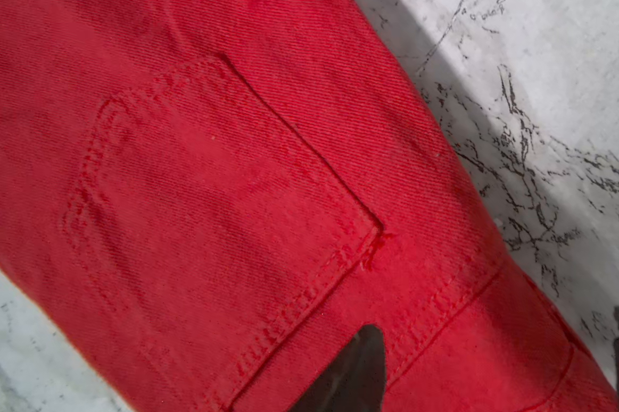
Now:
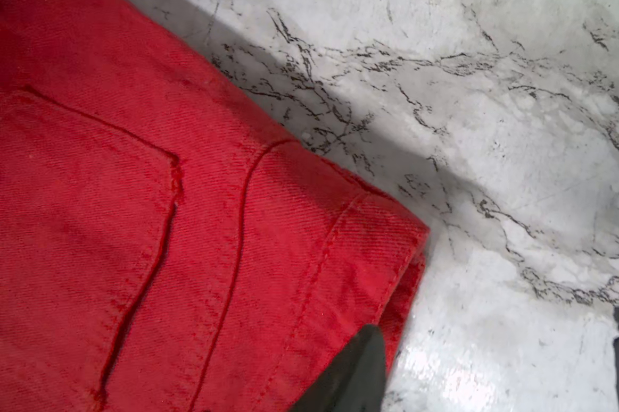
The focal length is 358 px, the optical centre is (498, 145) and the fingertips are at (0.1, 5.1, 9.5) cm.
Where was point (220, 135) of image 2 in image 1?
[445, 233]
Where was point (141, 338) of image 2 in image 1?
[282, 374]
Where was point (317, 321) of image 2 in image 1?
out of view
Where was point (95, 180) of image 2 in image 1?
[273, 192]
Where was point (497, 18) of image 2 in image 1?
out of view
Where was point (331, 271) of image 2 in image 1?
out of view
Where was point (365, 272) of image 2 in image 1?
out of view
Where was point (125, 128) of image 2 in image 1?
[327, 160]
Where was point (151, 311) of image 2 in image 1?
[299, 353]
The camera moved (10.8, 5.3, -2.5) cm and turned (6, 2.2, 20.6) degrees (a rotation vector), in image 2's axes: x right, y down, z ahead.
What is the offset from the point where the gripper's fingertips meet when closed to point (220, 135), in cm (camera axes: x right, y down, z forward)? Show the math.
Match in image 1: (445, 233)
Lens distortion: small
Corrected for the turn = (445, 233) rotated by (-6, -2.2, -20.6) degrees = (472, 290)
Shift in x = 472 - 220 = 252 px
Pixels from centre = 472 - 498 = -26 px
Depth = (focal length * move right - pixels from centre * move ahead) / shift = (358 * 10.8 - (-26) * (-2.5)) / 252 = (3866.4 - 65) / 252 = 3801.4 / 252 = 15.1 cm
Right of the camera = (x - centre x) * depth / focal length = (220 - 498) * 15.1 / 358 = -11.7 cm
Down from the camera = (y - centre y) * depth / focal length = (135 - 145) * 15.1 / 358 = -0.4 cm
Offset = (right, down, depth) - fingertips = (-11.7, -0.4, 15.1) - (0.1, 5.1, 9.5) = (-11.8, -5.5, 5.6) cm
Would the fingertips close on that exact spot? no
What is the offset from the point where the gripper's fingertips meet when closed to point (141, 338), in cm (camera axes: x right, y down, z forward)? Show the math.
Match in image 1: (282, 374)
Lens distortion: small
Corrected for the turn = (282, 374) rotated by (-6, -2.2, -20.6) degrees = (356, 509)
Shift in x = 356 - 141 = 215 px
Pixels from centre = 356 - 498 = -142 px
Depth = (focal length * move right - pixels from centre * move ahead) / shift = (358 * 10.8 - (-142) * (-2.5)) / 215 = (3866.4 - 355) / 215 = 3511.4 / 215 = 16.3 cm
Right of the camera ~ -16.3 cm
Down from the camera ~ 8.2 cm
Offset = (right, down, depth) - fingertips = (-16.3, 8.2, 16.3) - (0.1, 5.1, 9.5) = (-16.4, 3.1, 6.8) cm
Would the fingertips close on that exact spot? no
